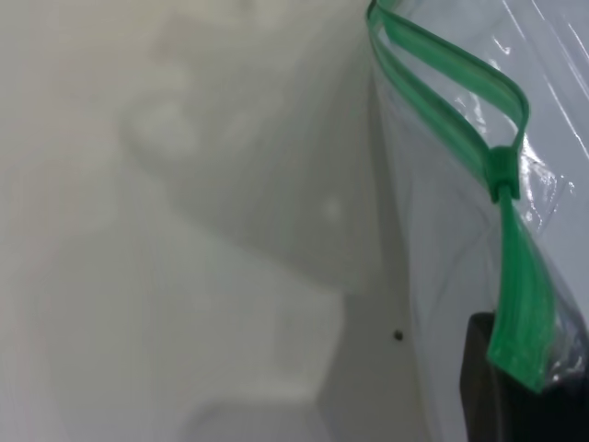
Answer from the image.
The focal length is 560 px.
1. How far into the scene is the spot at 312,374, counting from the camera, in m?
It's about 0.247 m away.
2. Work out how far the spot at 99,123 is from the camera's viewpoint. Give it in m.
Depth: 0.282 m.
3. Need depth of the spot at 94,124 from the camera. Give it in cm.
Maybe 28.2 cm.
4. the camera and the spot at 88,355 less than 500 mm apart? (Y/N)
Y
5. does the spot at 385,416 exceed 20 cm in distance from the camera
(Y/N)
Y
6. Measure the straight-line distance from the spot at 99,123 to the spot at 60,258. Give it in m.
That's roughly 0.071 m.
